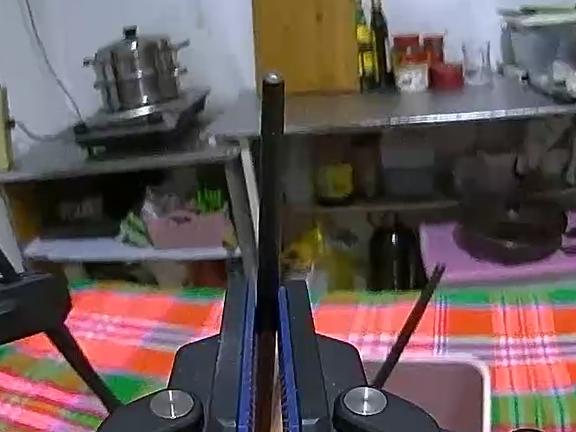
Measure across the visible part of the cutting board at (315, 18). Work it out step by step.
Actual span ≈ 31.0 cm
Edge pixels: (253, 22), (354, 17)
Span in the image = √((354 − 253)² + (22 − 17)²) = 101 px
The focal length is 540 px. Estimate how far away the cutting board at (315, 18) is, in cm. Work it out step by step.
Depth = focal length × actual span ÷ span in the image = 540 × 31.0 ÷ 101 = 165.7 cm
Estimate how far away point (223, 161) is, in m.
1.340
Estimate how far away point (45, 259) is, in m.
1.491
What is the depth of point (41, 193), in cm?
153.3
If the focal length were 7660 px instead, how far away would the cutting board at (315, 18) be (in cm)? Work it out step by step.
Depth = focal length × actual span ÷ span in the image = 7660 × 31.0 ÷ 101 = 2351.1 cm
